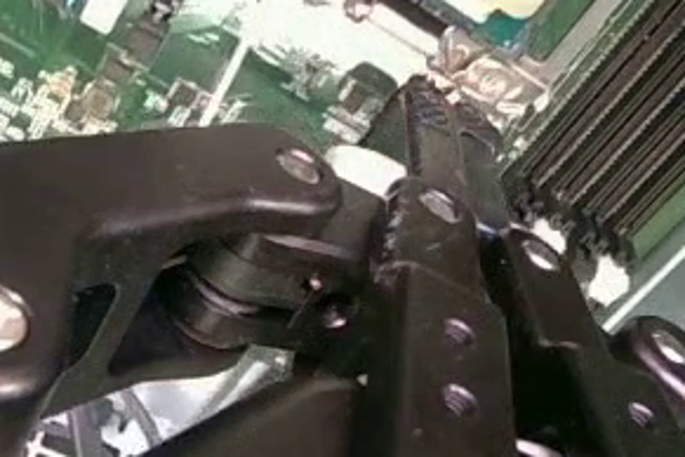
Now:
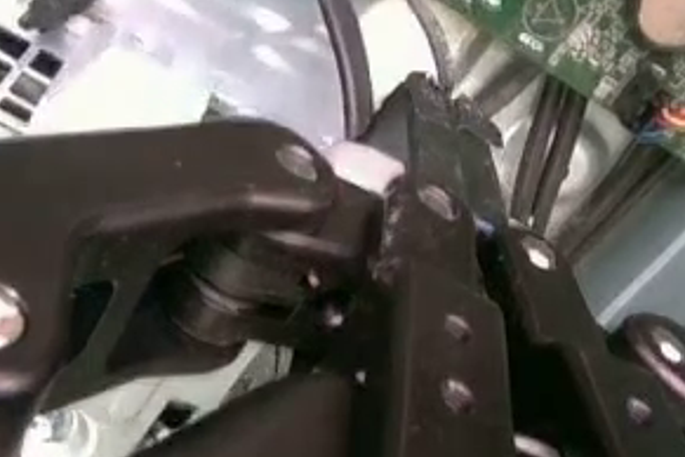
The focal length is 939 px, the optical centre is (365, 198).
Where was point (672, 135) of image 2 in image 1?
hidden
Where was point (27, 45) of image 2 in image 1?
out of view
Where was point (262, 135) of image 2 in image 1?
on the gripper
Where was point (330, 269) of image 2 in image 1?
on the gripper
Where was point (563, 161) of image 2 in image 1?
hidden
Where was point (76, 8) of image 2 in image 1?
out of view
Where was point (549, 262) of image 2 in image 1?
on the gripper
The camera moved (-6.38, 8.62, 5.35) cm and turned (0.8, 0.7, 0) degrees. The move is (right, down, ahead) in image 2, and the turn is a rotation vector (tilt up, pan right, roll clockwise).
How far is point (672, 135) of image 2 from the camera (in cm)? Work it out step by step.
In image 1: hidden, so can't triangulate
Depth by eye ~ 22.5 cm
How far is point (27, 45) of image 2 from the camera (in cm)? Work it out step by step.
In image 1: out of view, so can't triangulate
Depth by eye ~ 21.6 cm
